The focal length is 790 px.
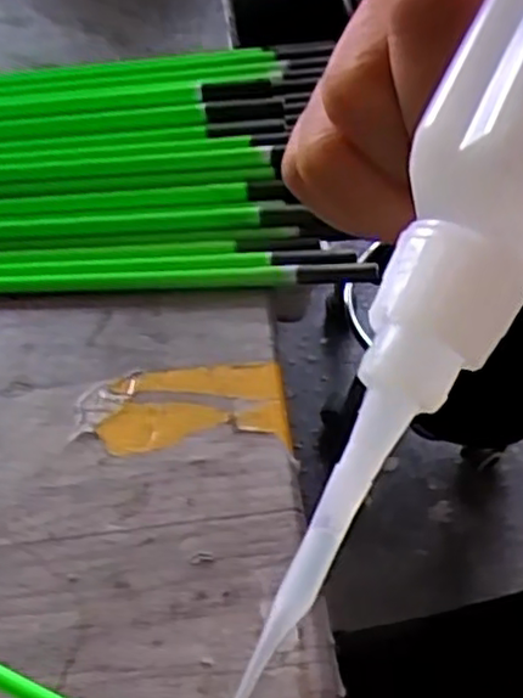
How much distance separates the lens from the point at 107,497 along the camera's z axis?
0.310m

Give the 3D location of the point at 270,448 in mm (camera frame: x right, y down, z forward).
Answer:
(4, 41, 319)

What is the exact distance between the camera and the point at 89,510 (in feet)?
1.008

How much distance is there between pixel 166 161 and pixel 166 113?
1.39 inches

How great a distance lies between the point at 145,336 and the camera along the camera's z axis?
1.176ft

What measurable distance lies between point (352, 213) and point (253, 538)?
0.164m

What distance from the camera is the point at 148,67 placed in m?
0.448

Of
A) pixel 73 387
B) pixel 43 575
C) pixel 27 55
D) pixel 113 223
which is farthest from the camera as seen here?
pixel 27 55

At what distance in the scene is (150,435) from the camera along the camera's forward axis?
326mm

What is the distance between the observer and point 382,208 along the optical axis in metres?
0.164

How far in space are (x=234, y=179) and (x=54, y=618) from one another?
22.2cm

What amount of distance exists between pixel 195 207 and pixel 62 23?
0.638 ft

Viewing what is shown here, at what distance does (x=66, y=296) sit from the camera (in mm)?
373

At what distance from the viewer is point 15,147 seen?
0.415 m

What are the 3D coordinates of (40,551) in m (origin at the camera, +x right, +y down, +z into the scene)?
(-0.084, 0.077, 0.298)

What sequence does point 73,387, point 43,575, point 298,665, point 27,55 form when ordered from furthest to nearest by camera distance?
point 27,55 → point 73,387 → point 43,575 → point 298,665

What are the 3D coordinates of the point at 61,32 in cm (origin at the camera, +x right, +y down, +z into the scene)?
(-12.0, -18.9, 49.9)

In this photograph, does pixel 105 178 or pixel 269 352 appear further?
pixel 105 178

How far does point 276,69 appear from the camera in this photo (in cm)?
43.7

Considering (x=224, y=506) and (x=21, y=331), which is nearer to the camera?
(x=224, y=506)

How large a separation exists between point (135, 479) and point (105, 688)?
0.081 meters

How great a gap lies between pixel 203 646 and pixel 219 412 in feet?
0.320

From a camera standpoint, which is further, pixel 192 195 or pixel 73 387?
pixel 192 195
